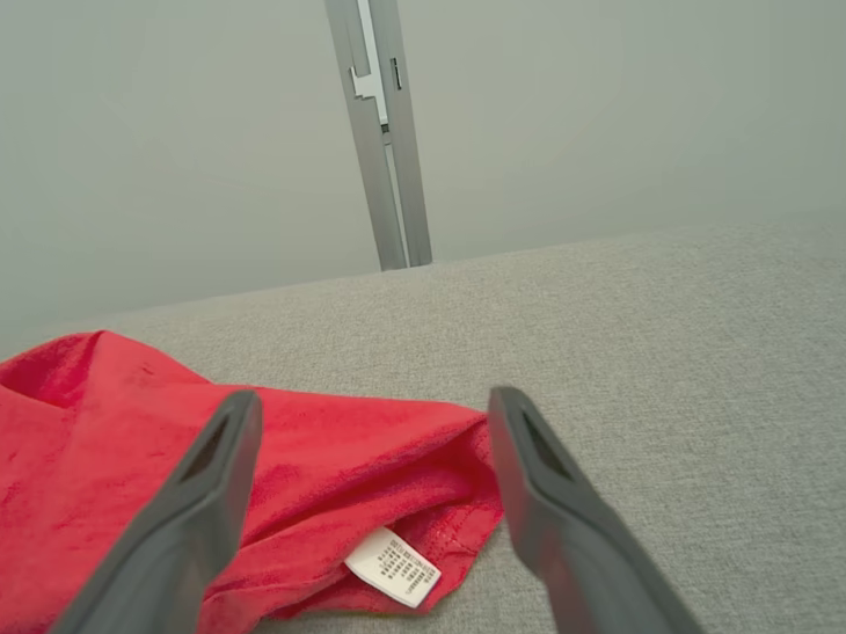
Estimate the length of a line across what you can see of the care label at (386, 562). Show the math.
True span ≈ 3.0 cm
Endpoints: (362, 543), (426, 595)
Span in pixels = √((426 − 362)² + (595 − 543)²) = 82 px
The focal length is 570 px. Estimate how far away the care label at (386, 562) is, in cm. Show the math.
Depth = focal length × true span ÷ span in pixels = 570 × 3.0 ÷ 82 = 20.9 cm
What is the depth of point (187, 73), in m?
0.699
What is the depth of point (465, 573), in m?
0.221
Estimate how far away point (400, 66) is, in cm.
67.2
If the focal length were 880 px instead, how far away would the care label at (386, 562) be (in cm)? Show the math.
Depth = focal length × true span ÷ span in pixels = 880 × 3.0 ÷ 82 = 32.2 cm
